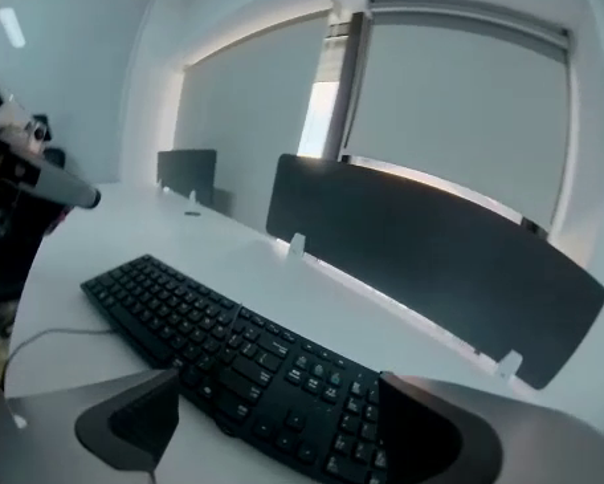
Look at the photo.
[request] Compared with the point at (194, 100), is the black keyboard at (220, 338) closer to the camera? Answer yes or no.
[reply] Yes
